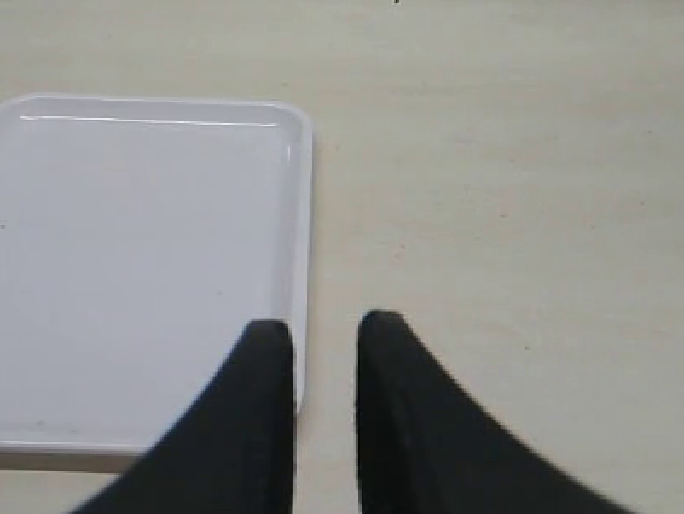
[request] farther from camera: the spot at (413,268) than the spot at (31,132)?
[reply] no
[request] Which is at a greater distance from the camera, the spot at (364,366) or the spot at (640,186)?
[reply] the spot at (640,186)
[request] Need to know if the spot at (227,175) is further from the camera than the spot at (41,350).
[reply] yes
